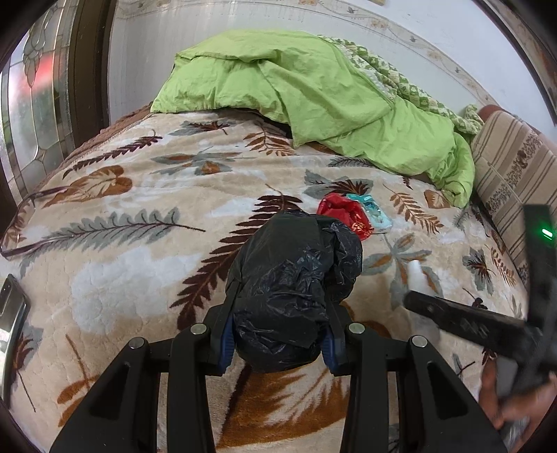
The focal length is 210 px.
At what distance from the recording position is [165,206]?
238mm

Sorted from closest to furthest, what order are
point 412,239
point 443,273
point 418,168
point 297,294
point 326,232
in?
point 297,294 → point 326,232 → point 443,273 → point 412,239 → point 418,168

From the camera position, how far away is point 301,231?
0.360 ft

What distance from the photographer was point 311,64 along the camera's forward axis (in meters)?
0.397

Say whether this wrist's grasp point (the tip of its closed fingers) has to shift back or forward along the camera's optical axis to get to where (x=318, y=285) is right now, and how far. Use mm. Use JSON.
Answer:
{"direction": "back", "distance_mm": 39}

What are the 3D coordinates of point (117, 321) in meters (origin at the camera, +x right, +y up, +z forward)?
(-0.131, -0.073, 0.127)

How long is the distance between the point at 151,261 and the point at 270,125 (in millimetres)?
458

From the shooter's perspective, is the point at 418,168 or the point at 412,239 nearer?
the point at 412,239

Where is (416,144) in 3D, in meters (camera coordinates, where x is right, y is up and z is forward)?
(0.410, 0.260, 0.498)

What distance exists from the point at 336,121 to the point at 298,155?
146mm

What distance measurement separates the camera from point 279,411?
11.1cm

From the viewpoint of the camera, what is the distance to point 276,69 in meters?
0.394

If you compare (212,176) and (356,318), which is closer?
(356,318)

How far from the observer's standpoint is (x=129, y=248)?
7.16 inches

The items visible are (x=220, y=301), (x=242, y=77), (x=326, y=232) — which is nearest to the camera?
(x=326, y=232)

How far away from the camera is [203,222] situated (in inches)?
9.21

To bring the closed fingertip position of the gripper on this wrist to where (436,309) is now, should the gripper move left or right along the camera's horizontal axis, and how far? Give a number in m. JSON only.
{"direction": "right", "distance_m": 0.117}

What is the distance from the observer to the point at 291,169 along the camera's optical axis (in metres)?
0.373

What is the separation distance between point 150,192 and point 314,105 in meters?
0.397

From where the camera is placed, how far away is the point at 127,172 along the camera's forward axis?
275mm

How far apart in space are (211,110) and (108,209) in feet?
1.395

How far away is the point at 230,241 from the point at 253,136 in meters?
0.315

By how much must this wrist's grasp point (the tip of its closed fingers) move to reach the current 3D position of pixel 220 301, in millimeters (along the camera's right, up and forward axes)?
(-49, -24, 40)

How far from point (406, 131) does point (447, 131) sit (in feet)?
0.622

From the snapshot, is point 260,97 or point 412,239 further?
point 260,97

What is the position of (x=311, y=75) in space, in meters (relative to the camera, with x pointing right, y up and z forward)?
(0.079, 0.373, 0.406)

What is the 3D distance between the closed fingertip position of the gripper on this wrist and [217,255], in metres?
0.097
